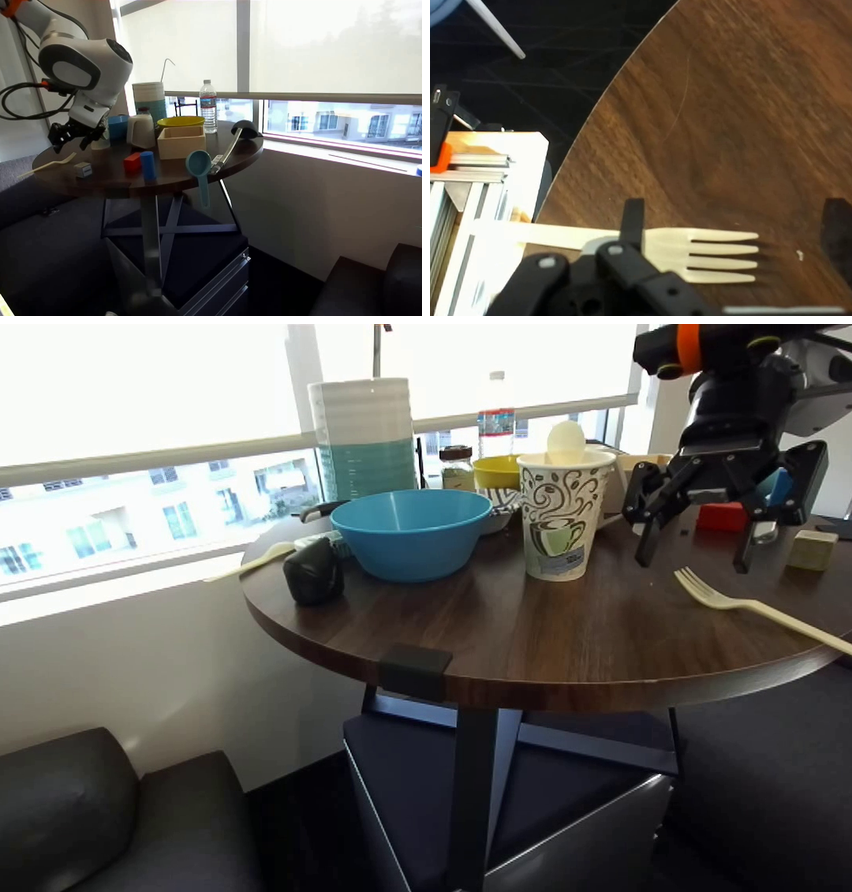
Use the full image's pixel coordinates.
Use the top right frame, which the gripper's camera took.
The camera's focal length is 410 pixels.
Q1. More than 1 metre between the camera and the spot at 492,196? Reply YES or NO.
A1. NO

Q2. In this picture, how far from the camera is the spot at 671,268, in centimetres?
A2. The spot at 671,268 sits about 18.2 centimetres away.

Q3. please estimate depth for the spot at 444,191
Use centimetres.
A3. 48.7 centimetres.

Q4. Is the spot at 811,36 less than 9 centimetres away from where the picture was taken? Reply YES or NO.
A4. NO

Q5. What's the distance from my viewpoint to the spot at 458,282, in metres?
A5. Roughly 0.434 metres.

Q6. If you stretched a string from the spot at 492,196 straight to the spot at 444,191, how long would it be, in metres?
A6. I'd say 0.064 metres.

